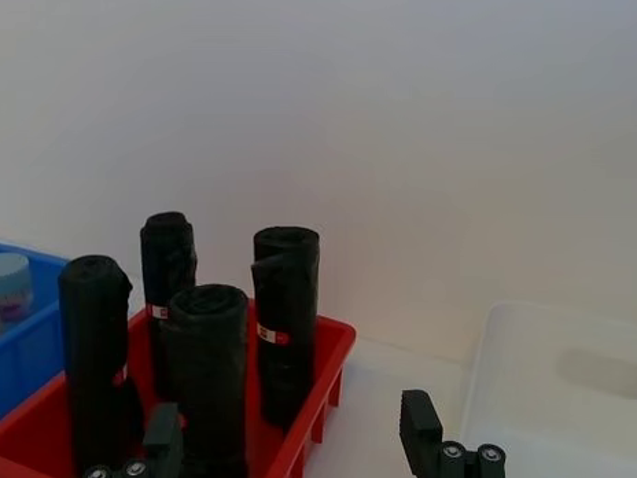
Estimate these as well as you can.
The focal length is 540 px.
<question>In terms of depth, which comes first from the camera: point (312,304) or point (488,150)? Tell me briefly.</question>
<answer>In the comparison between point (312,304) and point (488,150), the closer to the camera is point (312,304).</answer>
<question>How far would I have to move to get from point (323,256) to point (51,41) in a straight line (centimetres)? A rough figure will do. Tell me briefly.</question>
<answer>distance from point (323,256) to point (51,41) is roughly 38 cm</answer>
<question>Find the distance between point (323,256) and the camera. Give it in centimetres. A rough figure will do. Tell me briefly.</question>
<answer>Relative to the camera, point (323,256) sits at a depth of 55 cm.</answer>
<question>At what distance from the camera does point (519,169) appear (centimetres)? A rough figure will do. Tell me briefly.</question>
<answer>The distance between the lens and point (519,169) is 46 cm.</answer>
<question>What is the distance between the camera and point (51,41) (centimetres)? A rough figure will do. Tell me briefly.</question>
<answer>In camera coordinates, point (51,41) has a depth of 57 cm.</answer>
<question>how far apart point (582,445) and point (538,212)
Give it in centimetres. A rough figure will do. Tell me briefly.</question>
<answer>Taking depth into account, point (582,445) and point (538,212) are 19 cm apart.</answer>
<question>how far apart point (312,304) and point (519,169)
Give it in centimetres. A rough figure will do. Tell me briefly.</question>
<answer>The vector from point (312,304) to point (519,169) has a length of 21 cm.</answer>
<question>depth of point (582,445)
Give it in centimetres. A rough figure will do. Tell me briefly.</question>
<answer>Looking through the camera, point (582,445) is about 43 cm away.</answer>
